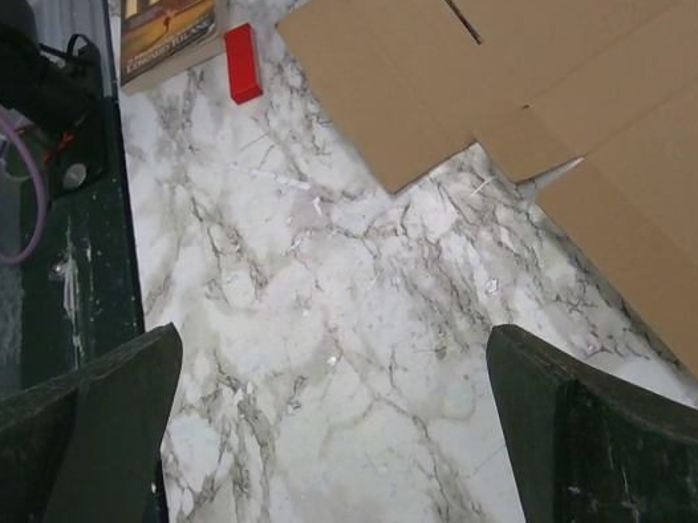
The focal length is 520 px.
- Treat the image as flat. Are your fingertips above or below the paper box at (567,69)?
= below
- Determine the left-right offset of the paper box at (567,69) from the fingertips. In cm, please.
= right by 17.2
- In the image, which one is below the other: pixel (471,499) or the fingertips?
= pixel (471,499)
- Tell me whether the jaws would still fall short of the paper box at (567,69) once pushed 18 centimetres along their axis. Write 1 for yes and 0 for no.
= 1
